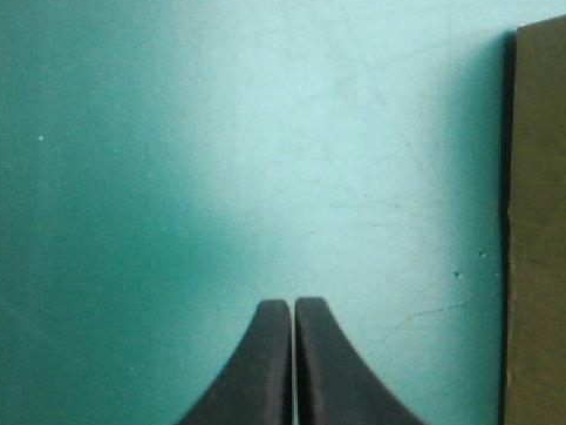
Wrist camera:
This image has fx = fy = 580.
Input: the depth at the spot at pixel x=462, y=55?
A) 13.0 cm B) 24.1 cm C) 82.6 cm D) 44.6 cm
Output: B
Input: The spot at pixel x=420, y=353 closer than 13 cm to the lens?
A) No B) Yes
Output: A
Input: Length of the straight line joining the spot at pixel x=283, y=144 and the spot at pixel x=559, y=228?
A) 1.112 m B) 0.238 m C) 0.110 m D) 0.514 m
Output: C
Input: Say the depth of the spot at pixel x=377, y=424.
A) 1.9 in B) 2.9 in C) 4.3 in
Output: B
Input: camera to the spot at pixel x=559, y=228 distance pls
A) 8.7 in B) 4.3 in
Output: A
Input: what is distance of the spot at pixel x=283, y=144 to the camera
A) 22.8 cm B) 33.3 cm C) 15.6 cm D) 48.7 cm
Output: A
